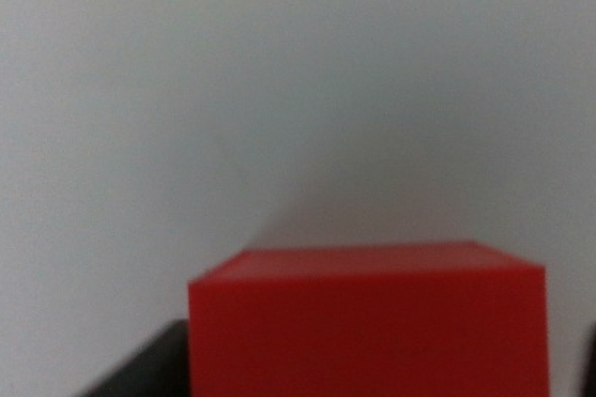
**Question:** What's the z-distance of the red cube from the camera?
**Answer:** Roughly 10.1 centimetres.

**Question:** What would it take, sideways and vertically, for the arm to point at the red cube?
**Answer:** 0.4 centimetres to the left, 1.4 centimetres up.

